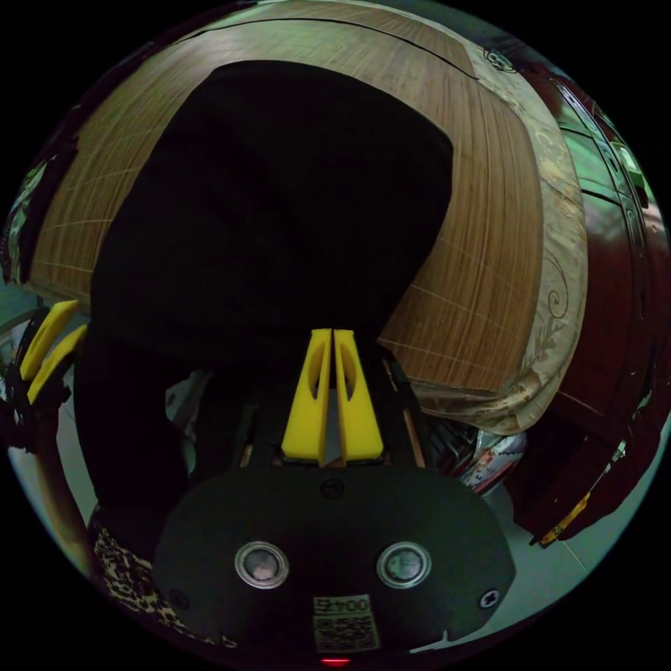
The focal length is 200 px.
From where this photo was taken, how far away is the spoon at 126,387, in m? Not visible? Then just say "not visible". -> not visible
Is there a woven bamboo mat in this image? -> Yep
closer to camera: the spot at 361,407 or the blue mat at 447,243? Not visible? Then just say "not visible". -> not visible
